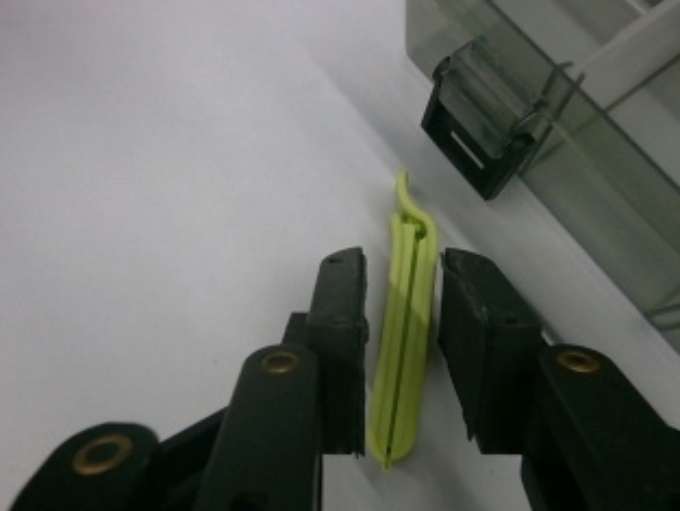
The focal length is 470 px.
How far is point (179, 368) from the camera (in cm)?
11.6
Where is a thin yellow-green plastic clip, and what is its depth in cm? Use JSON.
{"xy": [394, 396], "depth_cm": 9.2}
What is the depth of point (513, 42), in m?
0.086
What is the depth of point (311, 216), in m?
0.124
